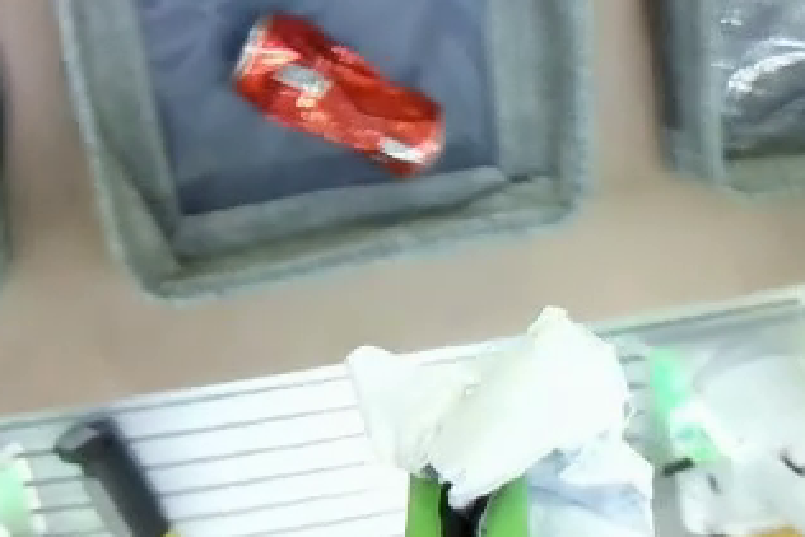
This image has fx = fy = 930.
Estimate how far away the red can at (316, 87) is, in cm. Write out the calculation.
Physical span ≈ 12.9 cm
Edge pixels: (247, 43), (434, 161)
Span in the image = √((434 − 247)² + (161 − 43)²) = 221 px
Depth = focal length × physical span ÷ span in the image = 930 × 12.9 ÷ 221 = 54.3 cm
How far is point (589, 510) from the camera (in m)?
0.139
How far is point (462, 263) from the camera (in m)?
0.629
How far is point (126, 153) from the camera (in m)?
0.532
